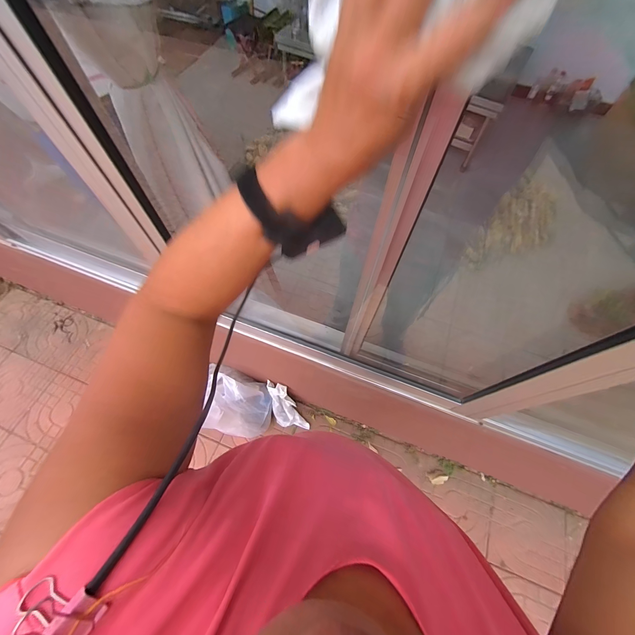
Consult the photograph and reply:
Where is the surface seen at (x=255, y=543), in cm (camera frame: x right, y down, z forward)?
(-3.9, 14.4, 18.3)

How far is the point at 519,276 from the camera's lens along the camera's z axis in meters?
1.711

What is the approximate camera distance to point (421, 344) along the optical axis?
5.019 feet

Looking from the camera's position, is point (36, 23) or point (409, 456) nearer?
point (36, 23)

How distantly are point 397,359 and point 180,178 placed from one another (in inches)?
44.75

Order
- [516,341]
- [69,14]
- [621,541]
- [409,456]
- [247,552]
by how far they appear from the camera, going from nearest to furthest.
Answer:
[247,552] → [621,541] → [69,14] → [409,456] → [516,341]

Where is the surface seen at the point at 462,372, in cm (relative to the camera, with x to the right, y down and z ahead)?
(72.8, 27.4, 144.4)

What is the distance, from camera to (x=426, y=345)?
1.526 m

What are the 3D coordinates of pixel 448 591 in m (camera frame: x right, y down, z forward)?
(0.091, 0.191, 0.200)

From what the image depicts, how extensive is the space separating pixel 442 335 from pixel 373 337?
0.425 meters

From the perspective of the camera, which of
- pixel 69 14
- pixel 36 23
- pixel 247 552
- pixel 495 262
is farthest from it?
pixel 495 262

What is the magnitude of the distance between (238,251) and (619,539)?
0.384m

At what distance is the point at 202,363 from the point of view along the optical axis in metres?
0.281

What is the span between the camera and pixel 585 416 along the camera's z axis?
1.844 ft

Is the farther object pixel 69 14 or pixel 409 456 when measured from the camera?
pixel 409 456

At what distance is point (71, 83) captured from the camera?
0.335m

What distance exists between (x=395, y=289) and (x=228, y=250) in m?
1.241

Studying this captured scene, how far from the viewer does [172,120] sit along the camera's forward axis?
1.692ft

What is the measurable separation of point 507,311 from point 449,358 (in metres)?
0.439

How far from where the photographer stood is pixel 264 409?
1.202 metres

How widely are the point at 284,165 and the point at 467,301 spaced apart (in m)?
1.655

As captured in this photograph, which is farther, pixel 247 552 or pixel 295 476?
pixel 295 476

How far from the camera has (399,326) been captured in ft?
4.628
